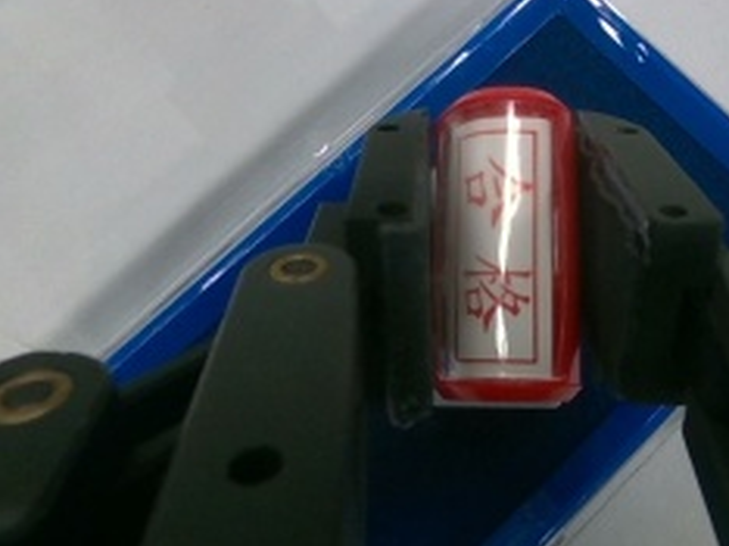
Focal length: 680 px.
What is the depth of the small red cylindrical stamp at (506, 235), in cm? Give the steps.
Real span ≈ 4.8 cm
Edges: (506, 88), (506, 400)
Span in the image = 400 - 88 = 312 px
Depth = focal length · real span / span in the image = 680 · 4.8 / 312 = 10.5 cm
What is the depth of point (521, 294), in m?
0.100
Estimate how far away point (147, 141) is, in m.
0.156
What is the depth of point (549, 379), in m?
0.100
